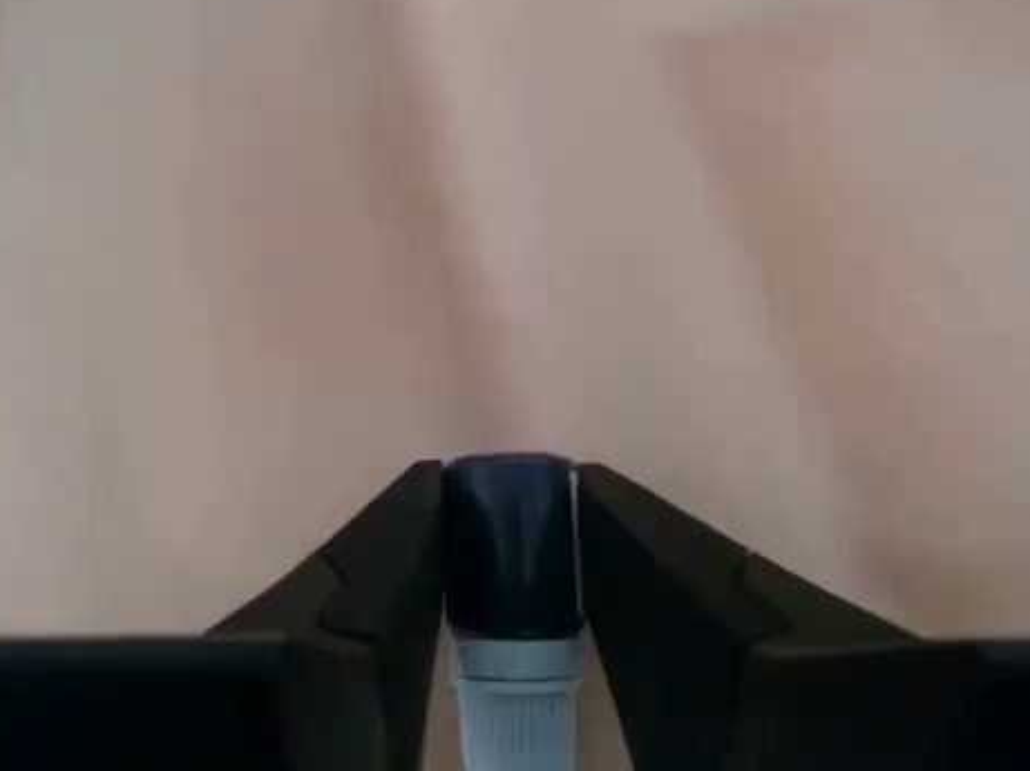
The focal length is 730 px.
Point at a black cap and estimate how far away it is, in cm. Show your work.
Location: (508, 510)
Edges: (508, 454), (514, 637)
Size in the image = sqrt((514 - 508)^2 + (637 - 454)^2) = 183 px
True size: about 2.4 cm
Depth = focal length * true size / size in the image = 730 * 2.4 / 183 = 9.6 cm
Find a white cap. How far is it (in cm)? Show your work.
Location: (517, 678)
Edges: (461, 705), (575, 705)
Size in the image = 575 - 461 = 114 px
True size: about 1.6 cm
Depth = focal length * true size / size in the image = 730 * 1.6 / 114 = 10.2 cm
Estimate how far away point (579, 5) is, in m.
0.15
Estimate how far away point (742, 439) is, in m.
0.12
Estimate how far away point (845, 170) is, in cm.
13.3
